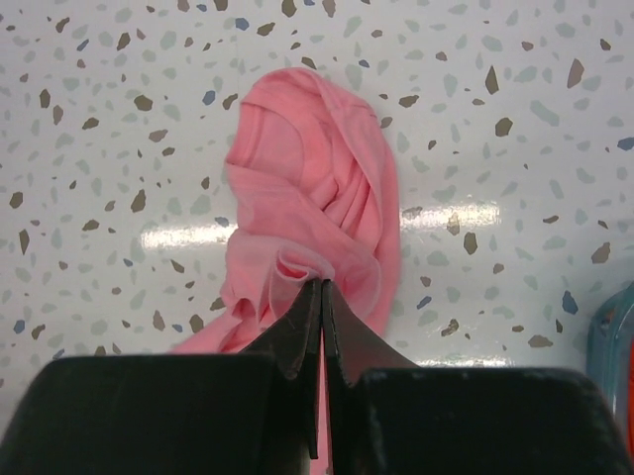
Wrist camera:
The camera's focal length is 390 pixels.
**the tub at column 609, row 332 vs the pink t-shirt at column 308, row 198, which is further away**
The pink t-shirt

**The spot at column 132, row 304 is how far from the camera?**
39.6cm

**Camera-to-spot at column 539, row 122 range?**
35.8cm

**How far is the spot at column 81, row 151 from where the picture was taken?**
40.6cm

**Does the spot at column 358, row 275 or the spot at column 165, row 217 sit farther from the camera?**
The spot at column 165, row 217

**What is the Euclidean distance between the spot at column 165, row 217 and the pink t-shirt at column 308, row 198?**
15.1cm

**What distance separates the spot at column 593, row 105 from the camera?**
35.4cm

